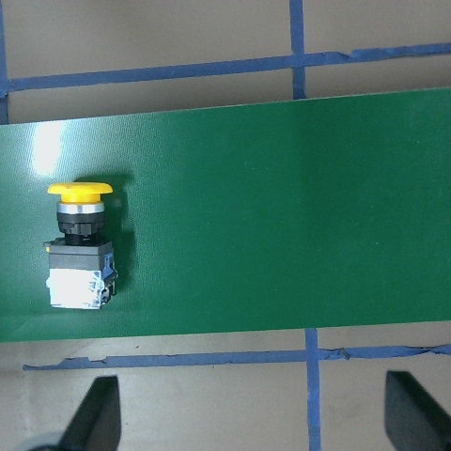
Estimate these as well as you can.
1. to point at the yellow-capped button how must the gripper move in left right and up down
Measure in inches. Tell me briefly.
4.0 inches left and 2.7 inches up to line up with the yellow-capped button.
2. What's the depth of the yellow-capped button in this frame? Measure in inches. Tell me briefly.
10.8 inches.
